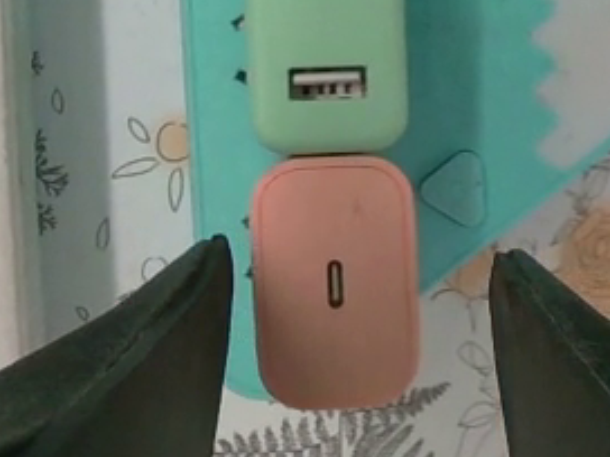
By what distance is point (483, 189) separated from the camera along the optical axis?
18.9 centimetres

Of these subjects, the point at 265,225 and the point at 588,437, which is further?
the point at 265,225

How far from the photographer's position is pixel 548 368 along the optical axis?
3.91 inches

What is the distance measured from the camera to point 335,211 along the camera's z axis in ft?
0.480

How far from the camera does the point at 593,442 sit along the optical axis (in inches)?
3.18

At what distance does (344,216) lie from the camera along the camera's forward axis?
0.480ft

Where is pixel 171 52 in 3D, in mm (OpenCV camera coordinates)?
(-32, -43, 213)

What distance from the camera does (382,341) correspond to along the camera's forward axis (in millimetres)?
149

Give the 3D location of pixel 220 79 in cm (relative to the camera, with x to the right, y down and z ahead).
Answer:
(-1.7, -3.1, 18.3)

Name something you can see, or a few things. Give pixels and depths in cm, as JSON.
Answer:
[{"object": "teal socket", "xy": [490, 23], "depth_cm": 18.4}, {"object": "green plug", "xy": [326, 28], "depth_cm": 13.9}, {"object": "pink plug", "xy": [337, 283], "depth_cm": 14.8}]

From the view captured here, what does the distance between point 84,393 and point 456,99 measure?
121mm

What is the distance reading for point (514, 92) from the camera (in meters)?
0.186

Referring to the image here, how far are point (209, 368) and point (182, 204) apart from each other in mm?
88

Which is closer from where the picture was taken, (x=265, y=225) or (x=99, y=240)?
(x=265, y=225)

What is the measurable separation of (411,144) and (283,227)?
5.2cm

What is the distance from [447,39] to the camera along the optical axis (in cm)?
18.5

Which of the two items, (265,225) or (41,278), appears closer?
(265,225)
